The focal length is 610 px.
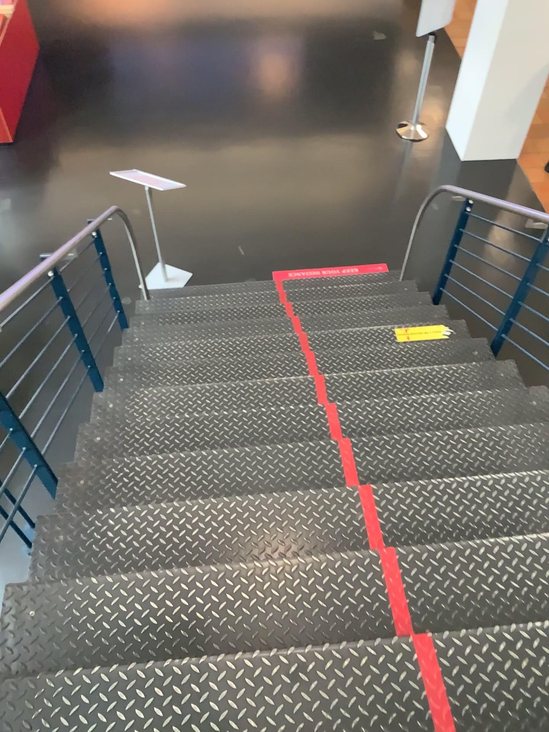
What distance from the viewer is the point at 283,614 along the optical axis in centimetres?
170

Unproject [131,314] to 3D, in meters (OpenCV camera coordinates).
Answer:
(-1.03, -0.32, 4.41)

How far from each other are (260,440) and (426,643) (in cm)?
123

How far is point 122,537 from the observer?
2010 mm

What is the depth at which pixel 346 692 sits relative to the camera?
1.45 metres

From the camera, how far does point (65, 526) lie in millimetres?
2092

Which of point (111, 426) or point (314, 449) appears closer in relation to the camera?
point (314, 449)

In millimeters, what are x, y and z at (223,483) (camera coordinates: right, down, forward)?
(-192, 476, 2324)

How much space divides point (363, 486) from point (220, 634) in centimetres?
80

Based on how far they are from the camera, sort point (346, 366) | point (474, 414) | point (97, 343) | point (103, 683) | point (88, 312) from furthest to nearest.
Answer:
1. point (88, 312)
2. point (97, 343)
3. point (346, 366)
4. point (474, 414)
5. point (103, 683)

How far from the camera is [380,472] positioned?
2320 mm

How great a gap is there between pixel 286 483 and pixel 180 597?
68 cm

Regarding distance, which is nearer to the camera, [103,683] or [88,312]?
[103,683]

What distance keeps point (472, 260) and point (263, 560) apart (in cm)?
263

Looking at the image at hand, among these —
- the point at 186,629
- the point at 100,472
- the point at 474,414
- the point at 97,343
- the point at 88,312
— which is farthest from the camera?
the point at 88,312

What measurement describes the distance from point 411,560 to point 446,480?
0.49 metres

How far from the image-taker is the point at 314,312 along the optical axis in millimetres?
4211

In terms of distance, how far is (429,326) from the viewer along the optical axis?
3.81 metres

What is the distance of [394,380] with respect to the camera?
3.10 meters

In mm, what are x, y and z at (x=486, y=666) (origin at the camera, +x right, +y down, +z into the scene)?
(520, 752, 1489)

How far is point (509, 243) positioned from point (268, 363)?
144 cm

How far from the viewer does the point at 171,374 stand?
10.9ft

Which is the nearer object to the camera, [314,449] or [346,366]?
[314,449]
